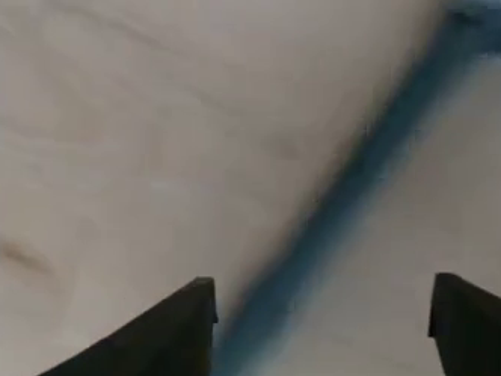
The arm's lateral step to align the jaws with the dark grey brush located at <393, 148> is 2.5 cm right.
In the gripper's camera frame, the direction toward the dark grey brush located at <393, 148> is up.
